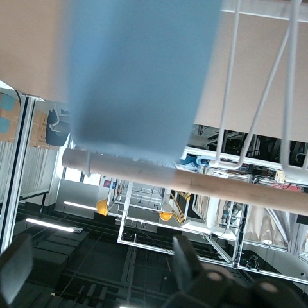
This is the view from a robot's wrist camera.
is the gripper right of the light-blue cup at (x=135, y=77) No
